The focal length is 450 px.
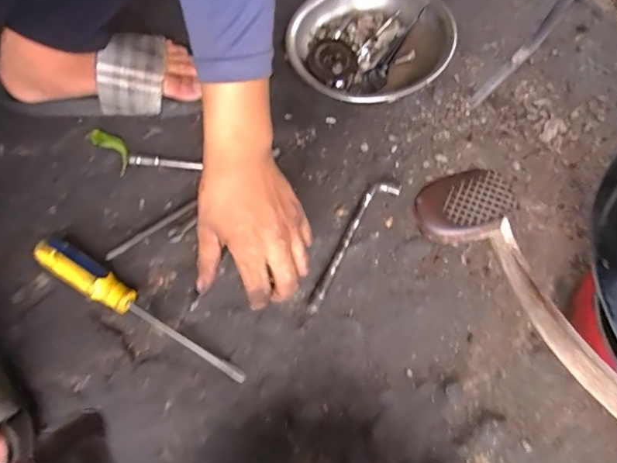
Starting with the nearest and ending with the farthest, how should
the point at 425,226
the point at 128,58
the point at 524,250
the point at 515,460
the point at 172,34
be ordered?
the point at 425,226 < the point at 515,460 < the point at 524,250 < the point at 128,58 < the point at 172,34

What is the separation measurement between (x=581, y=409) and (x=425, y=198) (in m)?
0.344

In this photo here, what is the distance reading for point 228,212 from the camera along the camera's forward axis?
0.359 meters

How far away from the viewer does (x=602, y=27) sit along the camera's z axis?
604mm

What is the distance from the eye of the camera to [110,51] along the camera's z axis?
1.755 ft

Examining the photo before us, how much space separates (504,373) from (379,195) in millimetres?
227

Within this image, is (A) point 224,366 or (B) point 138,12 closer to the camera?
(A) point 224,366

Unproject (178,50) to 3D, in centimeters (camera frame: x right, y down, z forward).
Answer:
(-16.8, -23.6, 59.1)

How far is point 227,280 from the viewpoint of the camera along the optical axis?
477 mm

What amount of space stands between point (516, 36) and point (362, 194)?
317mm

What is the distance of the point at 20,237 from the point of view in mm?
526

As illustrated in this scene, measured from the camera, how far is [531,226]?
48.0 centimetres

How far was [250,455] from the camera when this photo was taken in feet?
1.319

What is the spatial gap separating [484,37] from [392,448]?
21.23 inches

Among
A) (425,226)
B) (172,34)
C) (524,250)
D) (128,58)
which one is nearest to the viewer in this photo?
(425,226)

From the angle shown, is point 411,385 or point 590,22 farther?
point 590,22

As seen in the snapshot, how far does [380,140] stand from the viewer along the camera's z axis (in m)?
0.548

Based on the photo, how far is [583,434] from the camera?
0.395 metres

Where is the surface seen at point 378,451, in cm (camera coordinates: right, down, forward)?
(6.4, 19.9, 40.3)

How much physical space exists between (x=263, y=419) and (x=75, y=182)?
1.183 feet

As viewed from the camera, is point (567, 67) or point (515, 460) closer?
point (515, 460)

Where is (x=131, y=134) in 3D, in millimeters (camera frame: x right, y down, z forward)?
(-225, -124, 582)

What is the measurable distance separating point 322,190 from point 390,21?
26.5 cm
